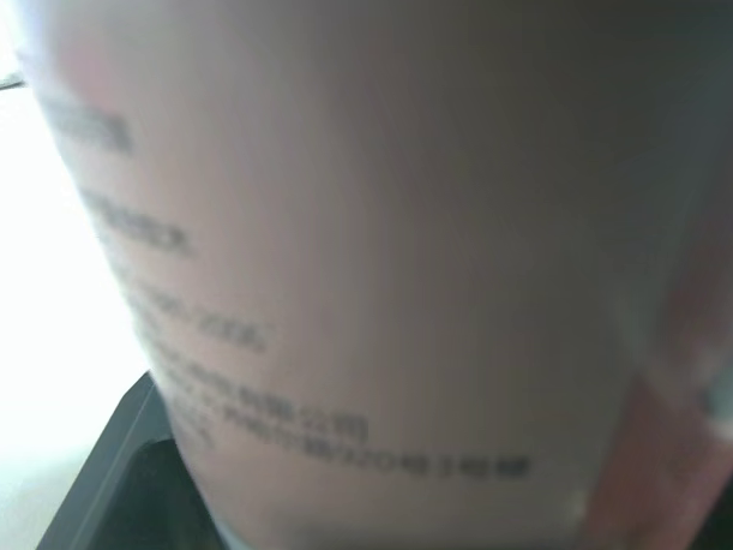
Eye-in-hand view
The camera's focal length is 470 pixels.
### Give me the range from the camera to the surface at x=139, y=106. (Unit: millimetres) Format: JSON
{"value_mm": 44}

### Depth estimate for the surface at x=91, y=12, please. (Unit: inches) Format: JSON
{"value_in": 1.7}

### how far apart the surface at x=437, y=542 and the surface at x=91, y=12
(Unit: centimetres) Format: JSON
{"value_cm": 6.3}

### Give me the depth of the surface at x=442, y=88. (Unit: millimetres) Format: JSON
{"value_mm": 37}

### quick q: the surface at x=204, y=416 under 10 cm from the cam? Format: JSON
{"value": true}

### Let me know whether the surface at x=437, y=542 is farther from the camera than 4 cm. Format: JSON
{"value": true}

